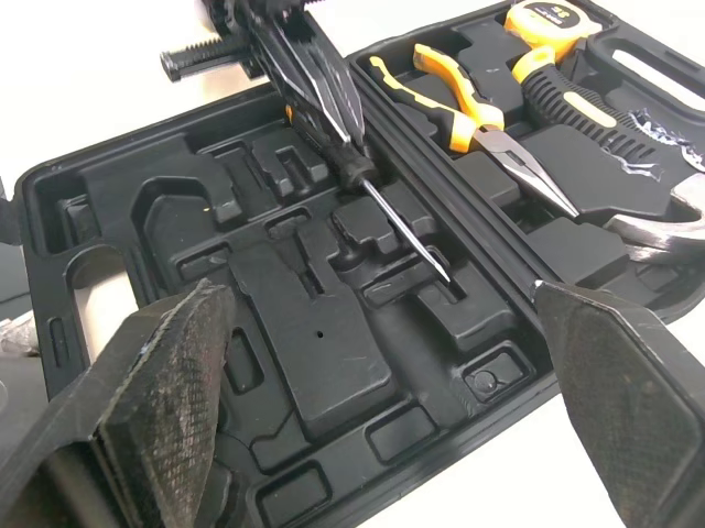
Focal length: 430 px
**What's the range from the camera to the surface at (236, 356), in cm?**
I'd estimate 18.7 centimetres.

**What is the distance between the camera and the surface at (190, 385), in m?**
0.071 metres from the camera.

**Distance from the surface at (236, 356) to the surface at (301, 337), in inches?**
That's roughly 1.3 inches.

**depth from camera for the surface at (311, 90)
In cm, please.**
21.2 centimetres from the camera.

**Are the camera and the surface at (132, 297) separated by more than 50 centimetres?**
no

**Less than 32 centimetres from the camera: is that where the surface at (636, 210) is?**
yes

